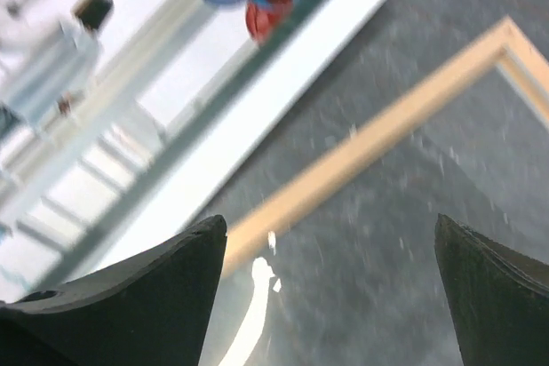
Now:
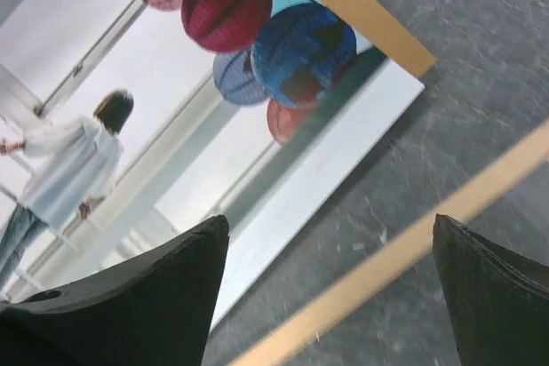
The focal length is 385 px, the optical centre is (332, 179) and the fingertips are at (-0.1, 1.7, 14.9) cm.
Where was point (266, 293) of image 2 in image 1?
[245, 186]
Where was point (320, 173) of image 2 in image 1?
[295, 70]
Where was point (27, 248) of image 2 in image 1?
[3, 144]
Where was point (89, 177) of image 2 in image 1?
[67, 75]
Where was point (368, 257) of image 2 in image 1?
[339, 149]
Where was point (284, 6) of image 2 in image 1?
out of view
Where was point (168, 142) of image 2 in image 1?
[149, 40]
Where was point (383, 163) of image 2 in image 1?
[353, 68]
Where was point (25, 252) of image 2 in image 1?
[1, 148]
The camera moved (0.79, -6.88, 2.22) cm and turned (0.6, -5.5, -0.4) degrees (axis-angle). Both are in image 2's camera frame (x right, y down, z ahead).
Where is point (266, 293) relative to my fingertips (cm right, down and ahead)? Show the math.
Same point in image 1: (245, 186)
Lens distortion: small
Corrected for the turn = (245, 186) rotated by (-0.6, 5.5, 0.4) degrees = (283, 189)
Parallax in y = 189 - 293 = -104 px
Pixels from centre = 189 - 179 = 10 px
Depth = (focal length · move down - pixels from centre · move ahead) / parallax = (385 · (-6.88) - 10 · 2.22) / (-104) = (-2648.8 - 22.2) / (-104) = -2671 / (-104) = 25.7 cm
Right of the camera = (x - centre x) · depth / focal length = (266 - 332) · 25.7 / 385 = -4.4 cm
Down from the camera = (y - centre y) · depth / focal length = (293 - 179) · 25.7 / 385 = 7.6 cm
From the fingertips = (right, down, depth) - fingertips = (-4.4, 7.6, 25.7) - (-0.1, 1.7, 14.9) = (-4.3, 5.9, 10.8) cm
Between the fingers? no
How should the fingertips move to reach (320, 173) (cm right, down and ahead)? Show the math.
Same point in image 1: (295, 70)
Lens distortion: small
Corrected for the turn = (295, 70) rotated by (-0.6, 5.5, 0.4) degrees = (333, 75)
Parallax in y = 75 - 173 = -98 px
Pixels from centre = 75 - 179 = -104 px
Depth = (focal length · move down - pixels from centre · move ahead) / parallax = (385 · (-6.88) - (-104) · 2.22) / (-98) = (-2648.8 - (-230.88)) / (-98) = -2417.92 / (-98) = 24.7 cm
Right of the camera = (x - centre x) · depth / focal length = (320 - 332) · 24.7 / 385 = -0.8 cm
Down from the camera = (y - centre y) · depth / focal length = (173 - 179) · 24.7 / 385 = -0.4 cm
From the fingertips = (right, down, depth) - fingertips = (-0.8, -0.4, 24.7) - (-0.1, 1.7, 14.9) = (-0.7, -2.1, 9.8) cm
Between the fingers? no
